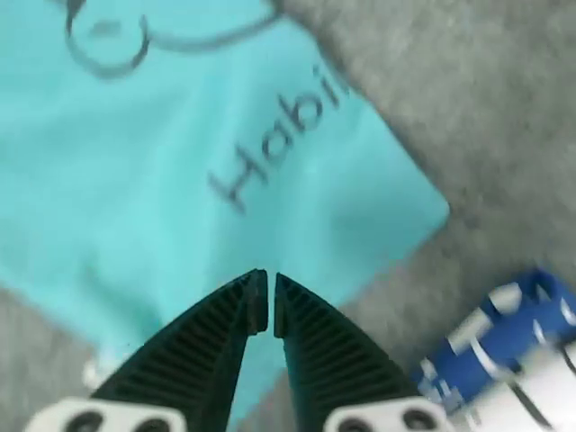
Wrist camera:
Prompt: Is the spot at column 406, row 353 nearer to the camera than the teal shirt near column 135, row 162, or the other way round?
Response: the teal shirt near column 135, row 162

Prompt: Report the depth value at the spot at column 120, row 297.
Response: 17.8 cm

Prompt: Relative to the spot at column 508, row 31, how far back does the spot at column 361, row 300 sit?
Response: 3.0 cm

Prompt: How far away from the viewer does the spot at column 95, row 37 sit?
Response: 14.7 cm

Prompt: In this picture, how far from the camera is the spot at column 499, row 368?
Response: 17.5 cm

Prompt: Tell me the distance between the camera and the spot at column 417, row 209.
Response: 17.9 cm

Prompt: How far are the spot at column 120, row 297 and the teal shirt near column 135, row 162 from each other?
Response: 6.1 cm

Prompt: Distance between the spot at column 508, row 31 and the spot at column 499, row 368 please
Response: 13.9 cm

